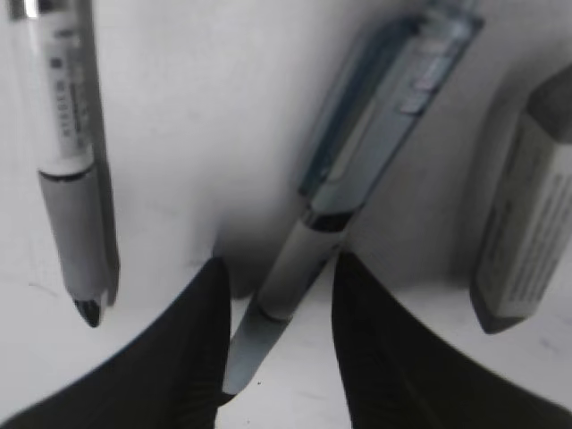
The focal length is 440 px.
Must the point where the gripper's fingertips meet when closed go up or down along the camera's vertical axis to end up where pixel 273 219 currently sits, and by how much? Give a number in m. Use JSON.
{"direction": "up", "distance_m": 0.020}

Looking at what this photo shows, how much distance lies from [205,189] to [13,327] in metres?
0.082

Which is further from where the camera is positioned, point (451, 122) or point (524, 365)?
point (524, 365)

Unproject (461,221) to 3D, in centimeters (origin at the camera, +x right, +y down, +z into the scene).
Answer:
(4.0, 0.5, 10.2)

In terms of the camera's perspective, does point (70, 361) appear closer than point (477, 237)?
No

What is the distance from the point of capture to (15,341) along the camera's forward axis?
0.448 feet

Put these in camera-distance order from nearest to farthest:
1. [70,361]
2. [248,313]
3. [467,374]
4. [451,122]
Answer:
[467,374] → [451,122] → [248,313] → [70,361]

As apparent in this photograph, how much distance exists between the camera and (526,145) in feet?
0.281

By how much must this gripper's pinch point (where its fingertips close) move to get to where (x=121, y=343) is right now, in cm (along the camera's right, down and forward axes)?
(-5.0, 1.9, 1.4)

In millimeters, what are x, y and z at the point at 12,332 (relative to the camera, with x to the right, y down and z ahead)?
(-83, 41, 134)

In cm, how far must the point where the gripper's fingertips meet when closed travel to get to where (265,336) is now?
1.4

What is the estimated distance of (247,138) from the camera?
0.093 metres

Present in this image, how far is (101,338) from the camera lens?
133 mm

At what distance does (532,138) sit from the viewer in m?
0.084

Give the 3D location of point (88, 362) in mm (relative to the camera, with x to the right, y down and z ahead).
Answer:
(-64, 53, 142)

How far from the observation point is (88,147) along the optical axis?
0.095 m

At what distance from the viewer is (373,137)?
0.086 metres

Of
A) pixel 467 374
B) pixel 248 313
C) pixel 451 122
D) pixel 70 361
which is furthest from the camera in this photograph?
pixel 70 361

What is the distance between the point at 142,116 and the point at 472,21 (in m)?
0.066

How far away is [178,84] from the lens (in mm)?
87

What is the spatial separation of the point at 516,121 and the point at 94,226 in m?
0.096

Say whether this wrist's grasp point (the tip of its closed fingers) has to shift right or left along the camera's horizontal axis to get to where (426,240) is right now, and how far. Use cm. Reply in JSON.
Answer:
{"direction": "right", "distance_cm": 3.5}

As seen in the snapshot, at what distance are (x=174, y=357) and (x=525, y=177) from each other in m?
0.074

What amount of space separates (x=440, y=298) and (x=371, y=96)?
2.44 inches

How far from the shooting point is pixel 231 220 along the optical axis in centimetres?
10.6

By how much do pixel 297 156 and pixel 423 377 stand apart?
0.162 feet
